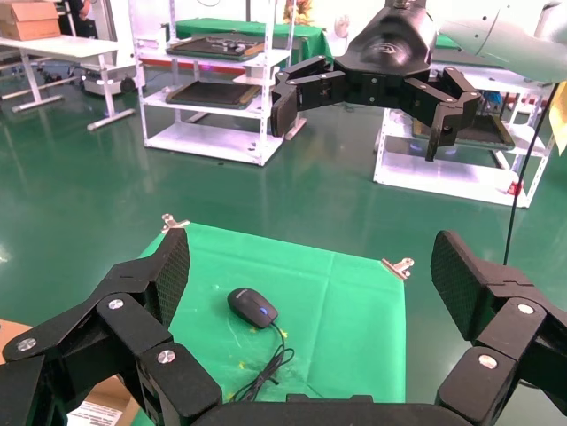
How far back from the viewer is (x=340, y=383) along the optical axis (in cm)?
62.7

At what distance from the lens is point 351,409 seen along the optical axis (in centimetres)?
7.0

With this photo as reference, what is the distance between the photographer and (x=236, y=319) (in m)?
0.728

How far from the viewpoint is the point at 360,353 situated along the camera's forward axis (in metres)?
0.678

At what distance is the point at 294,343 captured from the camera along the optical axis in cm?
68.7

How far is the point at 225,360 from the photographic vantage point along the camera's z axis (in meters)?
0.652

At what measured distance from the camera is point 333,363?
2.164 ft

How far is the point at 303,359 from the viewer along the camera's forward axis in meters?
0.661

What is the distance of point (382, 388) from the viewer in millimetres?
624
